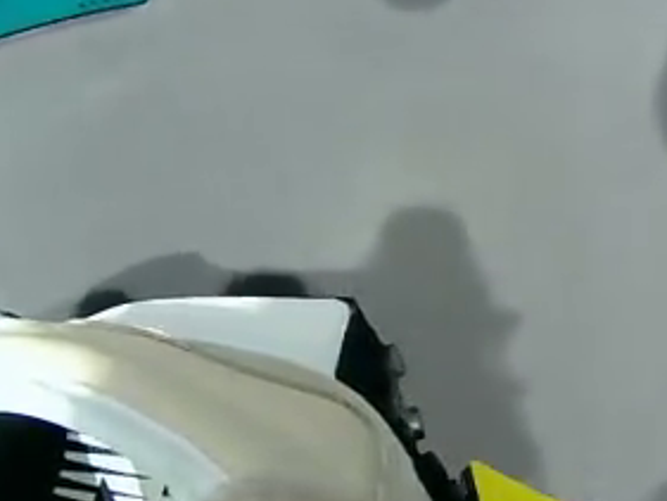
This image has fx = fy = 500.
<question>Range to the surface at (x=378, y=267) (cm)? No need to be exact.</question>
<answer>38</answer>
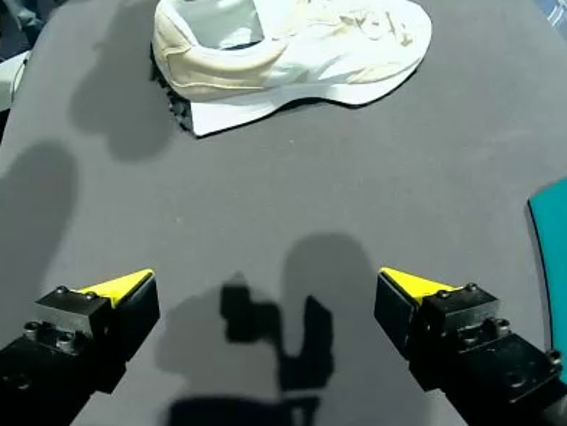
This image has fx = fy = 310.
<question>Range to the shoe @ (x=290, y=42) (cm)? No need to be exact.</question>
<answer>20</answer>
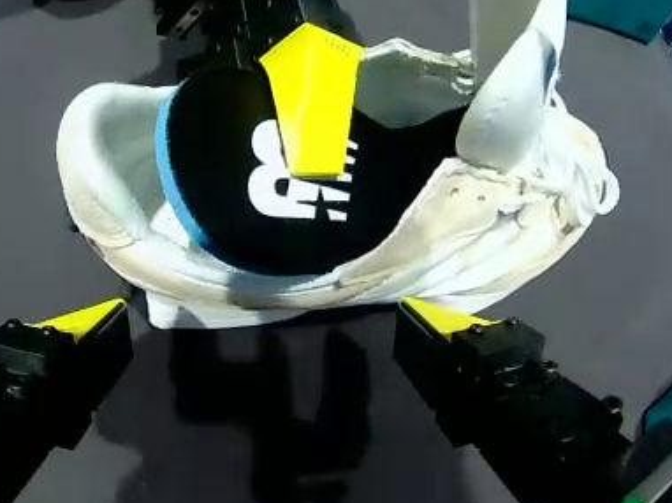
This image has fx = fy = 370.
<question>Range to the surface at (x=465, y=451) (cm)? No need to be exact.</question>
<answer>19</answer>
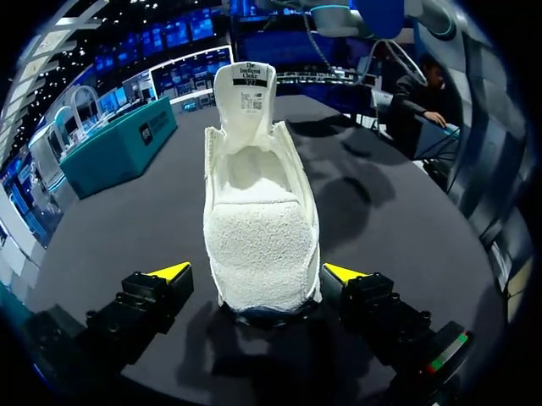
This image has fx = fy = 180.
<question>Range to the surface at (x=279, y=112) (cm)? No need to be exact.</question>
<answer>56</answer>
